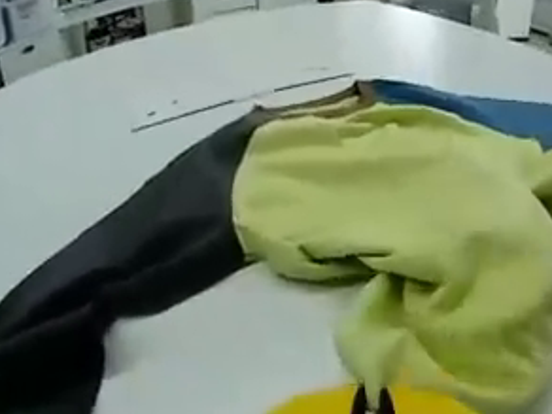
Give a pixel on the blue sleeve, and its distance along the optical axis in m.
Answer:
[492,112], 0.388 m

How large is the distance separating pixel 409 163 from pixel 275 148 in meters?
0.124

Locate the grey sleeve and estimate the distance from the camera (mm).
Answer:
(106, 284), 223 mm

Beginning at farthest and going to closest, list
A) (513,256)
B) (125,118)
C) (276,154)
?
1. (125,118)
2. (276,154)
3. (513,256)

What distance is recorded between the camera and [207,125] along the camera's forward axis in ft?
1.371

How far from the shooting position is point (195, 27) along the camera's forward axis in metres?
0.903

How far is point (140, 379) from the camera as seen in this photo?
0.614ft

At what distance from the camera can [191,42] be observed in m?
0.762

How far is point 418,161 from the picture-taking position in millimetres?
256

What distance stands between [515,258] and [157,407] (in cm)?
18.8

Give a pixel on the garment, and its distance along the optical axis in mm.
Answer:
(397, 220), 226 mm

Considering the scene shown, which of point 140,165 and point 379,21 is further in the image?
point 379,21

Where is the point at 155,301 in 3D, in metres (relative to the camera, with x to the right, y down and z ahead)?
(-0.073, 0.054, 0.225)

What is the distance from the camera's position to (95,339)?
19.8 centimetres

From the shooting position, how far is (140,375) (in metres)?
0.189

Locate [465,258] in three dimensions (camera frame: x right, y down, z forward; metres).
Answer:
(0.089, 0.024, 0.173)

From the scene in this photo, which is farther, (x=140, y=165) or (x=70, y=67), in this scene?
(x=70, y=67)

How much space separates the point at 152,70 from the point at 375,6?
679mm

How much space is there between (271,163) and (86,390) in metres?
0.219

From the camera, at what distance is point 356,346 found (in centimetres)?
16.9
